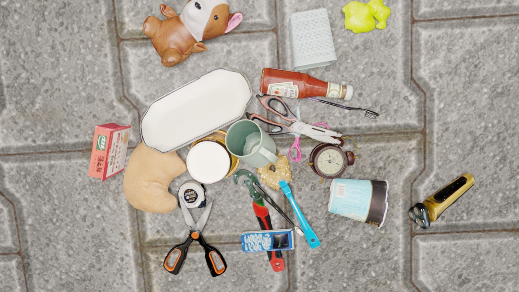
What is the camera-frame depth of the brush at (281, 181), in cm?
87.1
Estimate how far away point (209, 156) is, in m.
0.773
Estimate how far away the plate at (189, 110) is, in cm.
82.3
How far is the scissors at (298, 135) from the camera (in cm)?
86.9
